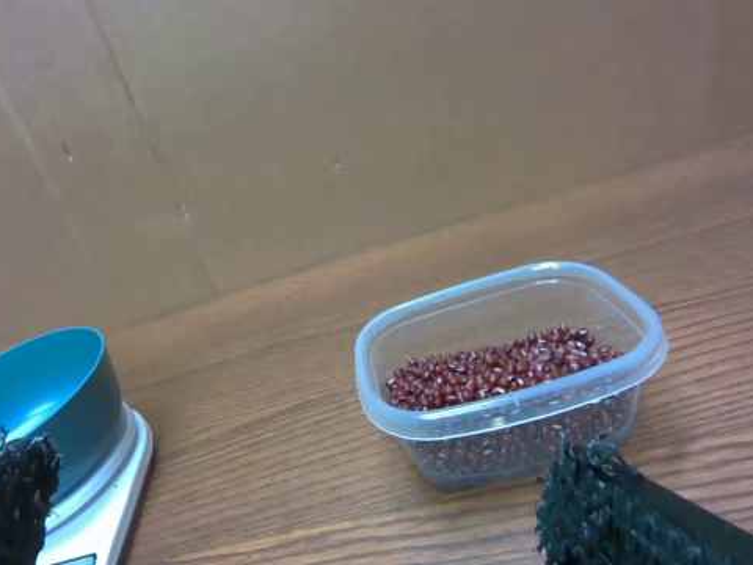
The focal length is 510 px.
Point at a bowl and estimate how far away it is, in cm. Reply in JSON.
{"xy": [479, 441], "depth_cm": 26.0}
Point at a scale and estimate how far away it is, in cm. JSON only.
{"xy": [88, 523], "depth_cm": 33.8}
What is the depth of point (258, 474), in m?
0.360
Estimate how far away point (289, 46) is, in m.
0.539
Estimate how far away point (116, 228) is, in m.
0.623
